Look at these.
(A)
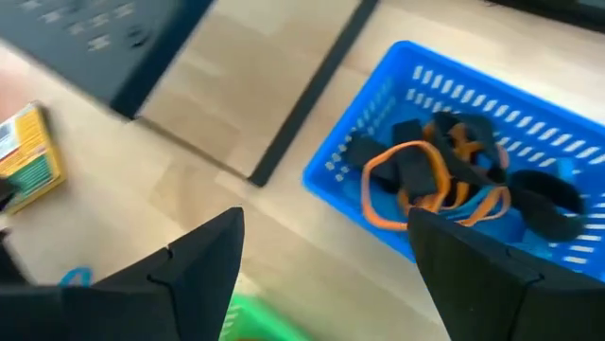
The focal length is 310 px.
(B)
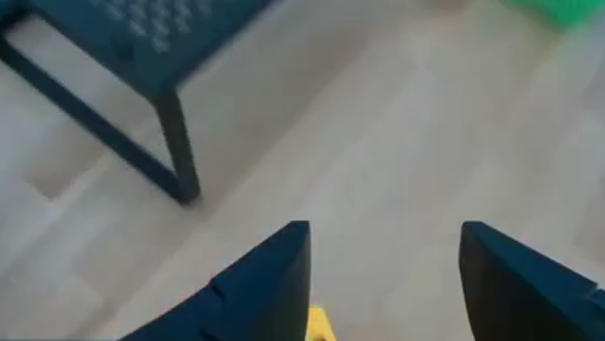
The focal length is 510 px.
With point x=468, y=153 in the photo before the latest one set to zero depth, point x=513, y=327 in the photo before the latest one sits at -0.13m.
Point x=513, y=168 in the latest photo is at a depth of 0.42m.
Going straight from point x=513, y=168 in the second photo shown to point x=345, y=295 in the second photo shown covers 0.18m.
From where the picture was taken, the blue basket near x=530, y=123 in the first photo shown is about 0.18m away.
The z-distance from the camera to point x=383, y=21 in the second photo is 0.47m.
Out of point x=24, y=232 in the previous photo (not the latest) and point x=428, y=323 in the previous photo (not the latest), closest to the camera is point x=428, y=323 in the previous photo (not the latest).
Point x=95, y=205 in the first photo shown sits 0.28m from the camera.
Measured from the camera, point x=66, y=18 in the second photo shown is 0.26m away.
